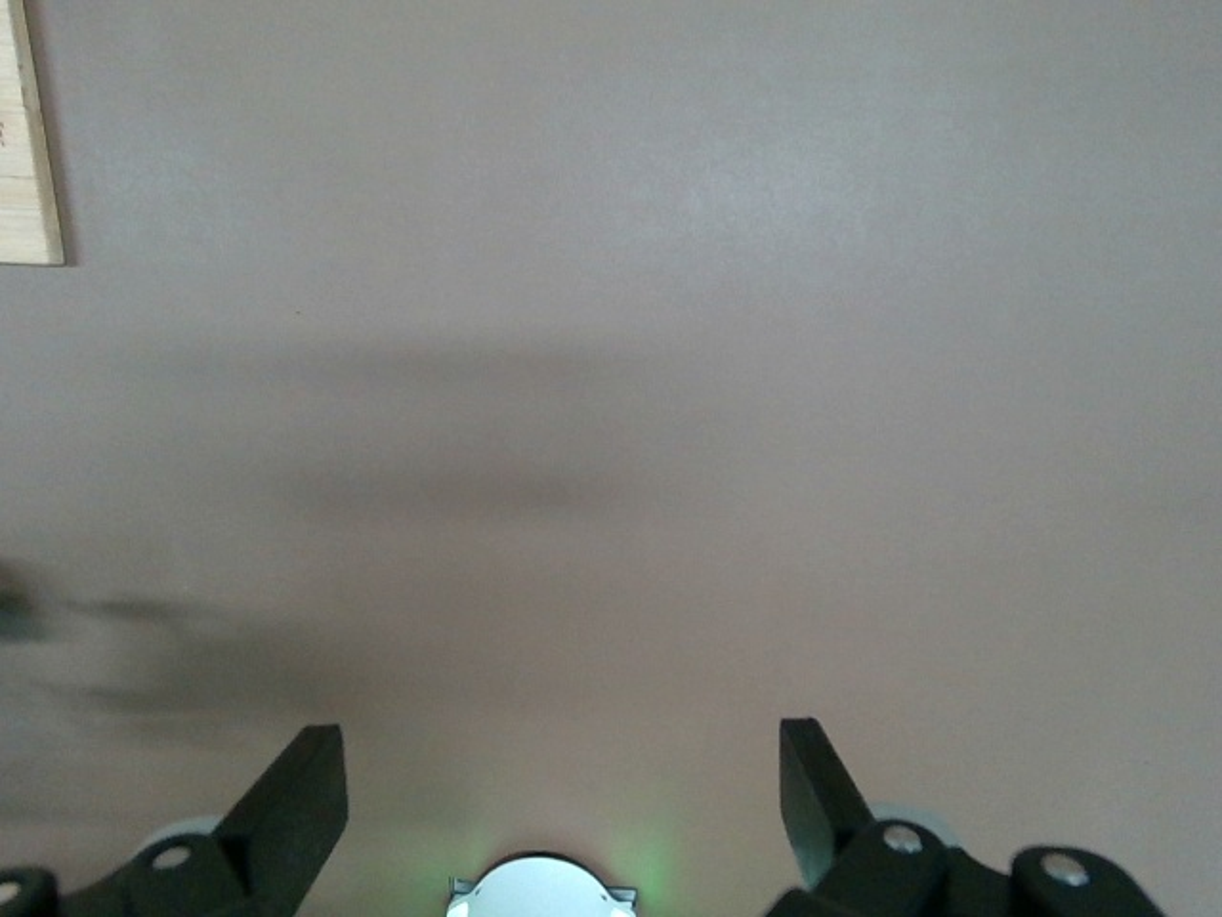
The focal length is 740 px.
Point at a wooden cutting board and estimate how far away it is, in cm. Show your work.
Position in the image: (41, 234)
Opposite edges: (31, 54), (31, 262)
Apparent size = 262 - 54 = 208 px
Real size ≈ 14.8 cm
Depth = focal length * real size / apparent size = 740 * 14.8 / 208 = 52.7 cm
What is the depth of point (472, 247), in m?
0.57
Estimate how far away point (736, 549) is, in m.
0.63
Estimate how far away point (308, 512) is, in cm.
63.0
